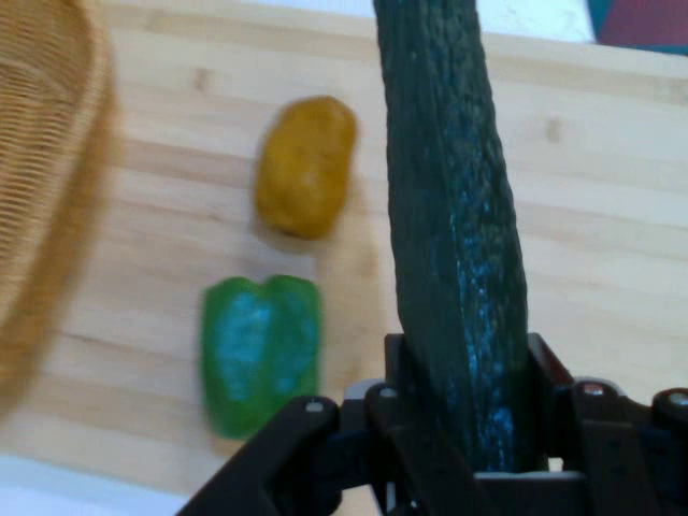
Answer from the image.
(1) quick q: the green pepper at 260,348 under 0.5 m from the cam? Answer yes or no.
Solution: Yes.
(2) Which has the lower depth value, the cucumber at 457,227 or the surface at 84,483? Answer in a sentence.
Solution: Comparing the cucumber at 457,227 with the surface at 84,483, the nearer to the camera is the cucumber at 457,227.
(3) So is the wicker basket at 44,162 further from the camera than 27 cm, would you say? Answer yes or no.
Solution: Yes.
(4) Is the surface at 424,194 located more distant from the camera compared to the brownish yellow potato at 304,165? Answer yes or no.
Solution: No.
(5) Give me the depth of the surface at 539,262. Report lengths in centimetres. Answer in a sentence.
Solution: The surface at 539,262 is at a depth of 40 cm.
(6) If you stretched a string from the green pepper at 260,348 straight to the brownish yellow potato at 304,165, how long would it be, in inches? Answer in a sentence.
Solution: The vector from the green pepper at 260,348 to the brownish yellow potato at 304,165 has a length of 4 in.
